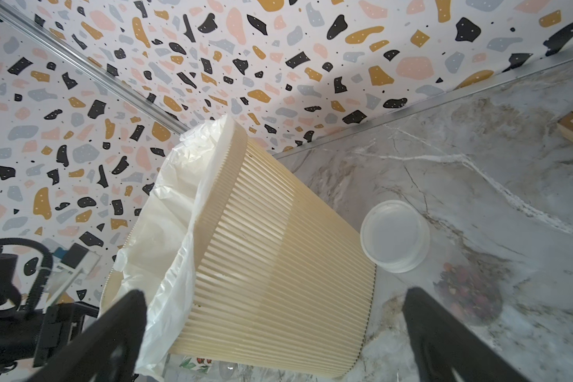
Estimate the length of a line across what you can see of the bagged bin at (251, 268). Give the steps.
Physical size ~ 36.5 cm
Opposite edges: (137, 221), (363, 336)
Apparent size = sqrt((363 - 137)**2 + (336 - 221)**2) = 254 px
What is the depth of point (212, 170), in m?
0.24
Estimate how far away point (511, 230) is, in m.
0.31
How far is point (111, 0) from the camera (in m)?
0.58
